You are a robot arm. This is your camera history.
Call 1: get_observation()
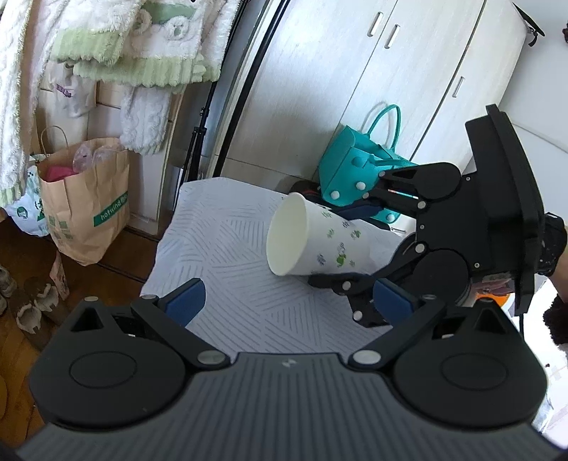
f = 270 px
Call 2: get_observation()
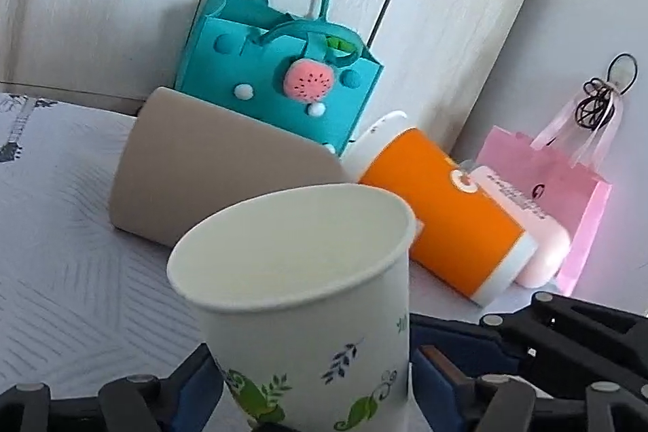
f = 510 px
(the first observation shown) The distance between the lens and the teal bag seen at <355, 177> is 71.4 cm.
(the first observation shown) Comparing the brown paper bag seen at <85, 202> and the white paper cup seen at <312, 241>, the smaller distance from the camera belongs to the white paper cup.
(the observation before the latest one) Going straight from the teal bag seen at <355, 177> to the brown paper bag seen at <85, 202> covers 75.9 cm.
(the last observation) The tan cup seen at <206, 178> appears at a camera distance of 22.0 cm.
